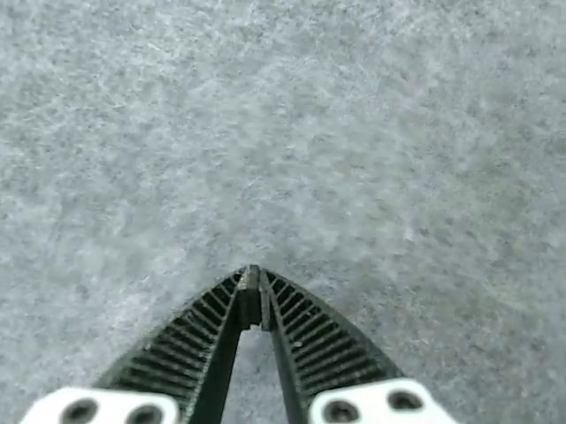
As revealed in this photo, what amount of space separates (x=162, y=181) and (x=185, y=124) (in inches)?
0.89

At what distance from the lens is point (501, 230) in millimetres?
148

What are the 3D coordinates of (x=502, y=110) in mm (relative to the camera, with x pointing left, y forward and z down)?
(-87, 153, -37)

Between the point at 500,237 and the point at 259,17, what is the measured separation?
0.397 feet

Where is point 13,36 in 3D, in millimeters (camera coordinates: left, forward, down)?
(96, 148, -63)

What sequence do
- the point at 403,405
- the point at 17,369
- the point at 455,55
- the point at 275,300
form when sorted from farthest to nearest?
1. the point at 455,55
2. the point at 17,369
3. the point at 275,300
4. the point at 403,405

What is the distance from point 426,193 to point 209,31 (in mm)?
101

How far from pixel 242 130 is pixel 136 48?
0.050 meters

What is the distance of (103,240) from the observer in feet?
0.461

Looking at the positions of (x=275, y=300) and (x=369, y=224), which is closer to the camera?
(x=275, y=300)

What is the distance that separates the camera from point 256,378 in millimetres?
137

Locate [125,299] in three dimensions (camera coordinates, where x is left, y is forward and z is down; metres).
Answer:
(0.051, 0.138, 0.031)

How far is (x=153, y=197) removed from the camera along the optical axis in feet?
0.470

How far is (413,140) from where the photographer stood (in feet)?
0.493

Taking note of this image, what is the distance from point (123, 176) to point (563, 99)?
0.169 m

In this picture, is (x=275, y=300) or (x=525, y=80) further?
(x=525, y=80)

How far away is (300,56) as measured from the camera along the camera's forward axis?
0.152 meters

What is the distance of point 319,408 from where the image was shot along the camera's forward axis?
0.234 ft

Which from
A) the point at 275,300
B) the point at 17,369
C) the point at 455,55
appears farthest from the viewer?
the point at 455,55

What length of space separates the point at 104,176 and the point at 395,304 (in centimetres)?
11.3

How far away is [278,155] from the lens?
0.147 m

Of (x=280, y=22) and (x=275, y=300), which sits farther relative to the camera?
(x=280, y=22)

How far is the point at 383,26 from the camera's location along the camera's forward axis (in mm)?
155
